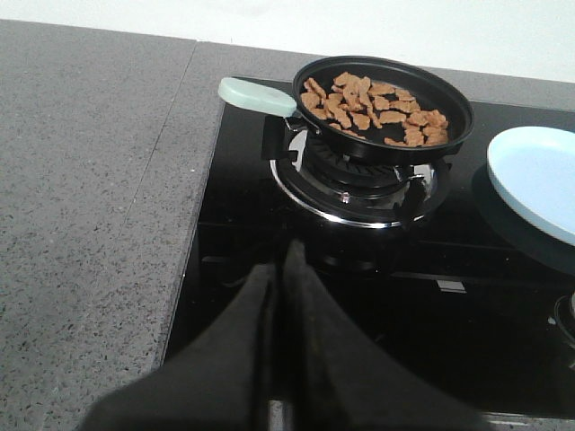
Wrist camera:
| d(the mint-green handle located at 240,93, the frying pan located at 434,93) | 221 millimeters |
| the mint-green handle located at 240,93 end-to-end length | 63 millimeters |
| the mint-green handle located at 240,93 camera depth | 314 millimeters |
